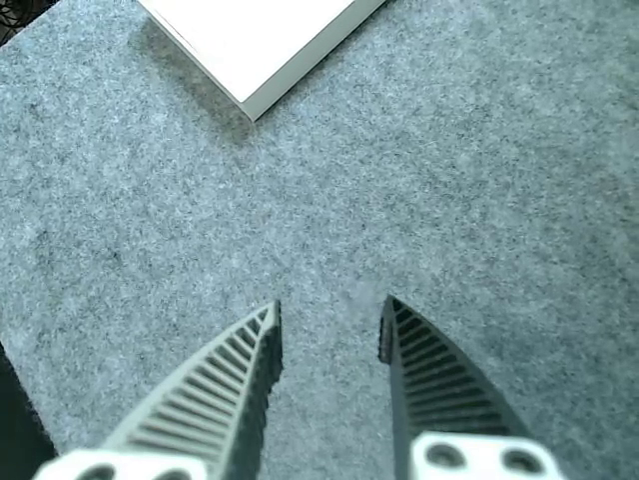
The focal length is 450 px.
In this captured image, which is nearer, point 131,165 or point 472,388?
point 472,388

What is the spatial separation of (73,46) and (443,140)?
8.84 inches

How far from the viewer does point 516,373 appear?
19.8cm

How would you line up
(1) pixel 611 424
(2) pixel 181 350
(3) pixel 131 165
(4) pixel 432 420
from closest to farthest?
(4) pixel 432 420
(1) pixel 611 424
(2) pixel 181 350
(3) pixel 131 165

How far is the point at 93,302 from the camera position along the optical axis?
0.776ft

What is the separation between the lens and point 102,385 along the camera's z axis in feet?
0.742

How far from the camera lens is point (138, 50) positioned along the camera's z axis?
0.864 ft

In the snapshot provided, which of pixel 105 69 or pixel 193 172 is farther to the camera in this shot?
pixel 105 69

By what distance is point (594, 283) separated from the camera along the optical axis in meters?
0.200

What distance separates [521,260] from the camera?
207mm

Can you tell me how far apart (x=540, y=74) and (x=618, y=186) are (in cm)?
6.5

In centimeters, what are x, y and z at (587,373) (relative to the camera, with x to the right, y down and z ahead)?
(11.6, 5.7, 19.4)

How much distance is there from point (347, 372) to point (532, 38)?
0.188 m

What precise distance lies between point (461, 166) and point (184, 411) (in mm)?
177

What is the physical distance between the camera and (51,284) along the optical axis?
0.242 meters

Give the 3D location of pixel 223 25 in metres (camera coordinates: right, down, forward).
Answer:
(-0.050, -0.113, 0.238)

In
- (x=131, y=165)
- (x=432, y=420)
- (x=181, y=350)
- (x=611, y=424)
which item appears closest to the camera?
(x=432, y=420)

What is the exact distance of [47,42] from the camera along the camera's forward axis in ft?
0.901

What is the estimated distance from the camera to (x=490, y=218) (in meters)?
0.213

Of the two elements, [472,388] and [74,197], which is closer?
[472,388]

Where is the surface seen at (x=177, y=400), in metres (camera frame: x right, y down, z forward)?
(-0.028, 0.032, 0.091)

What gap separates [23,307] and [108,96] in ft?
0.411

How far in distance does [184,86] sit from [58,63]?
84 mm
